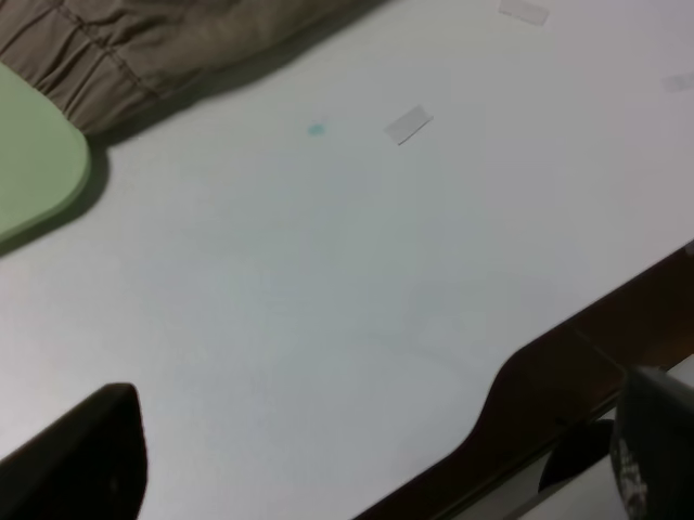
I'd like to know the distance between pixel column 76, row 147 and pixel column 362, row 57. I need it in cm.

About 16.7 cm

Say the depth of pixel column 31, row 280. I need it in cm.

About 33.4 cm

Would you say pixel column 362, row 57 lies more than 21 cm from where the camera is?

Yes

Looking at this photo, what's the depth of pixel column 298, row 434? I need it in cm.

About 31.7 cm

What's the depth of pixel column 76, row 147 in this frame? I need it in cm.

About 35.1 cm

